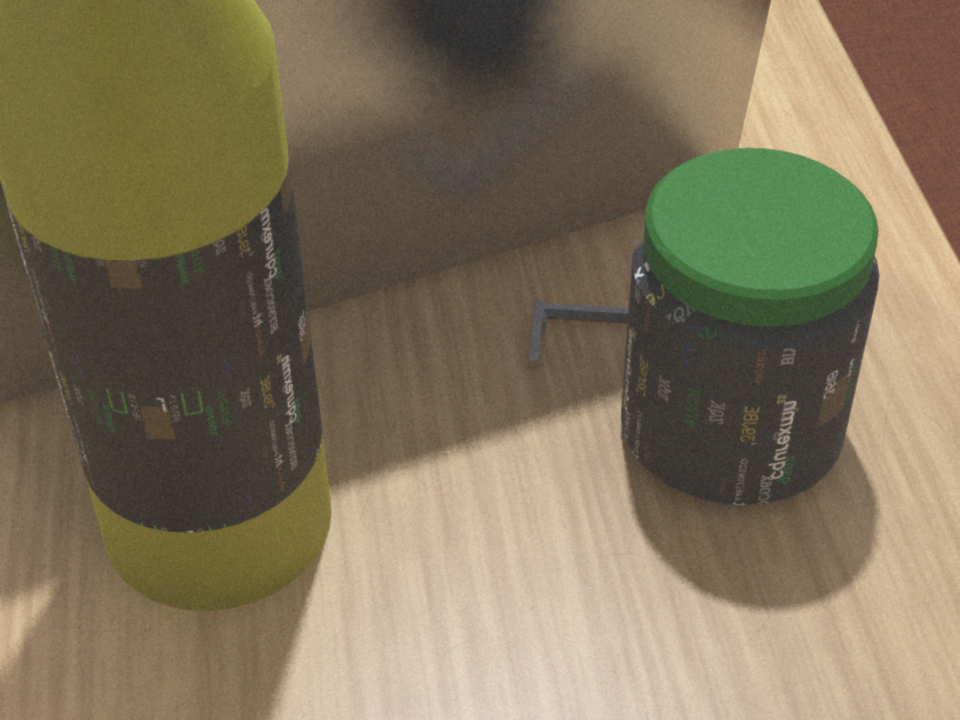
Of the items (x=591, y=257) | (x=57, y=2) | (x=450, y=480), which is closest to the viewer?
(x=57, y=2)

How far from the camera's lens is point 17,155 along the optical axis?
0.40 meters

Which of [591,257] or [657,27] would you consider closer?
[657,27]

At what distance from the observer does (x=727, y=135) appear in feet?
2.08

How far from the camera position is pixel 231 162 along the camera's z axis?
1.322 ft

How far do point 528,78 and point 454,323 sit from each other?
0.324ft

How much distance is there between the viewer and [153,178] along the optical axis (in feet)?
1.29

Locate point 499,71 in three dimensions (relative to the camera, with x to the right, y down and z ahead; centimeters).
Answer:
(0.7, -9.9, 55.6)

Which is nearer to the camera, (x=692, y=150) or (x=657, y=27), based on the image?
(x=657, y=27)

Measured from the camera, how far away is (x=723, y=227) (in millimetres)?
494

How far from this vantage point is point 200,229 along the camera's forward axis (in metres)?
0.41

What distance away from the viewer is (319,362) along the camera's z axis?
59.4 cm

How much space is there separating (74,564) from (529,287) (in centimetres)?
20.1

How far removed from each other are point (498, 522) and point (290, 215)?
0.485 feet

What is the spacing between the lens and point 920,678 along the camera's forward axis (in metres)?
0.49

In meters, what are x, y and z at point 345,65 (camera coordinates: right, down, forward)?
(-0.044, -0.096, 0.525)

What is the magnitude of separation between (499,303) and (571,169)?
0.06 meters
